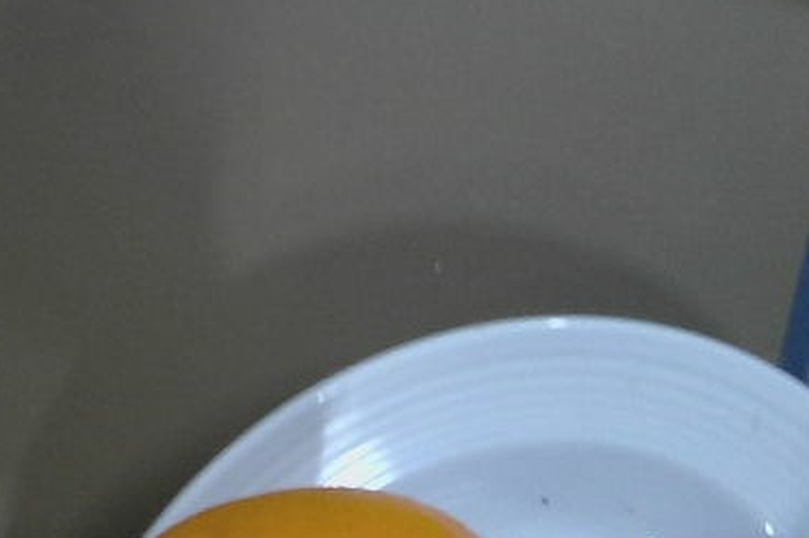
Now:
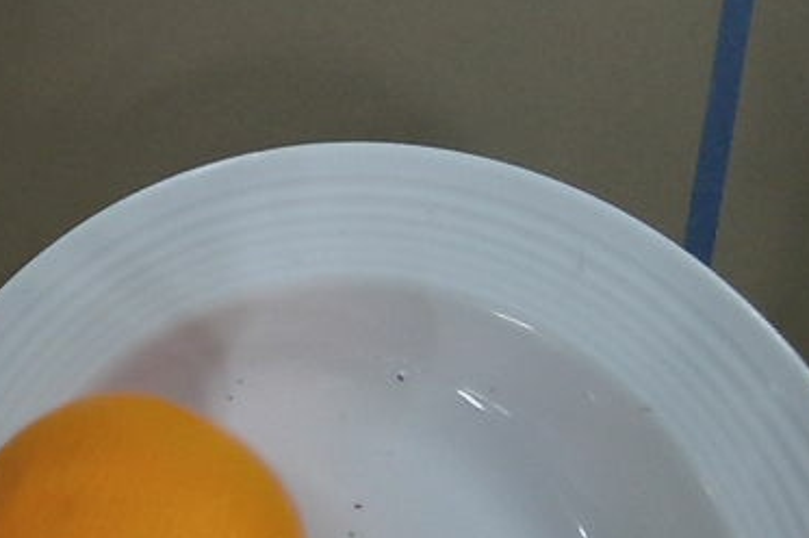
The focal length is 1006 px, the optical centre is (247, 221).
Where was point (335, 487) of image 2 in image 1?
out of view
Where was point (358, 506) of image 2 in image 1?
out of view
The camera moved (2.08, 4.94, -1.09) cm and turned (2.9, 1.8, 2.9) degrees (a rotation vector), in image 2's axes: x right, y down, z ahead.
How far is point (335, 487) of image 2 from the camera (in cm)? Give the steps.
Match in image 1: out of view, so can't triangulate
Depth by eye ≈ 25.9 cm
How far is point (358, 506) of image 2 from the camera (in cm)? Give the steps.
Match in image 1: out of view, so can't triangulate
Depth by eye ≈ 26.2 cm
